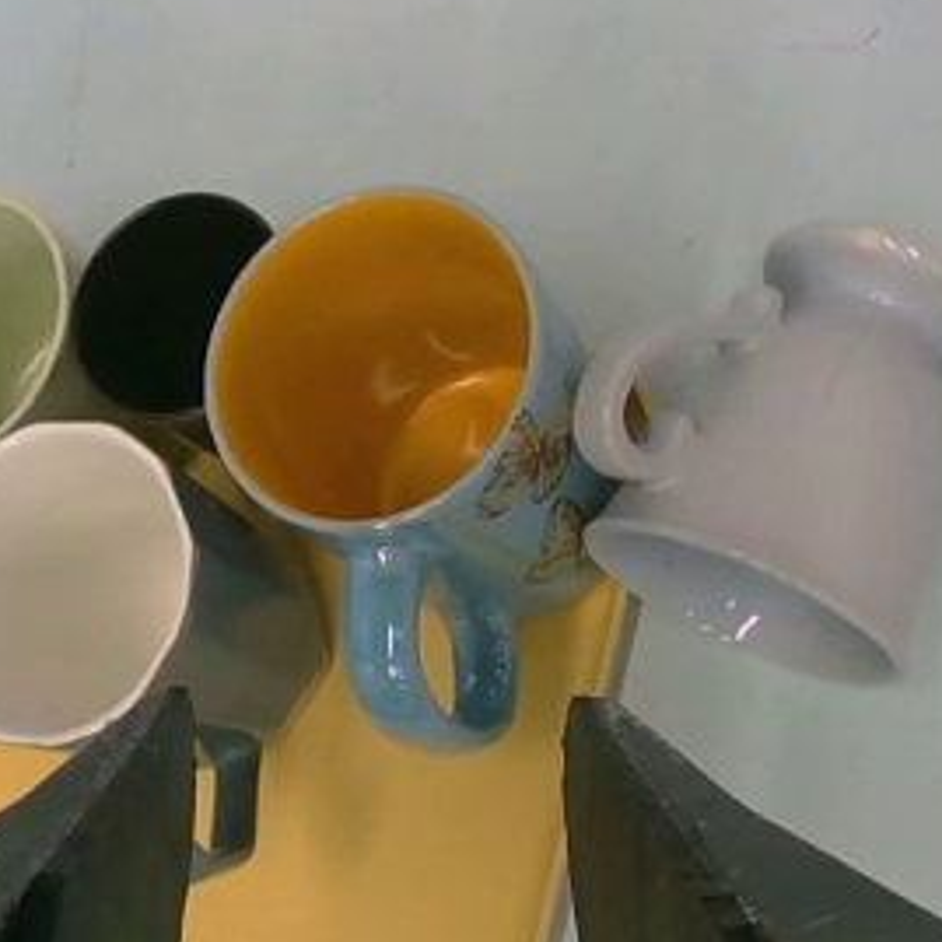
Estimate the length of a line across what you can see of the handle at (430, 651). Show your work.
Real size: about 4.6 cm
Endpoints: (430, 555), (430, 747)
Size in pixels = 747 - 555 = 192 px
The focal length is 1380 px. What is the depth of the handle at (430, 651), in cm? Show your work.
Depth = focal length * real size / size in pixels = 1380 * 4.6 / 192 = 33.1 cm
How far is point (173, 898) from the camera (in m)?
0.13
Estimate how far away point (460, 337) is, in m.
0.38
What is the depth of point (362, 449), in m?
0.39
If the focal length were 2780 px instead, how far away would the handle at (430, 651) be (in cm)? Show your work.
Depth = focal length * real size / size in pixels = 2780 * 4.6 / 192 = 66.6 cm
